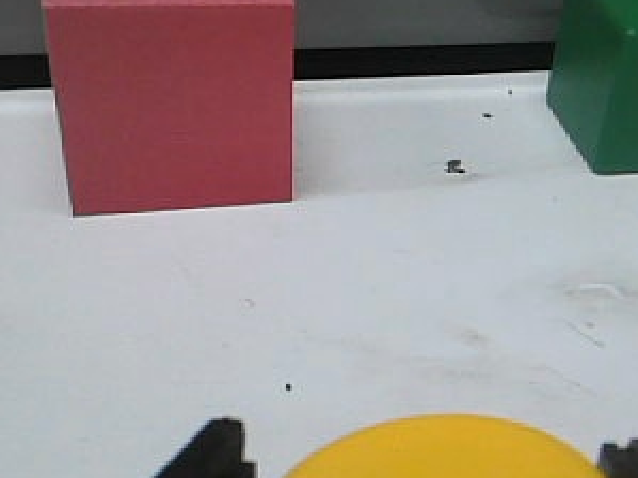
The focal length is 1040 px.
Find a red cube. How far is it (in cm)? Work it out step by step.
Position in the image: (167, 7)
Opposite edges: (50, 64), (291, 64)
Apparent span = 291 - 50 = 241 px
Actual span: about 5.8 cm
Distance = focal length * actual span / apparent span = 1040 * 5.8 / 241 = 25.0 cm
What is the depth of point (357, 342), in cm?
25.3
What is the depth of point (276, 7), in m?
0.26
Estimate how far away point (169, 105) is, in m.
0.27
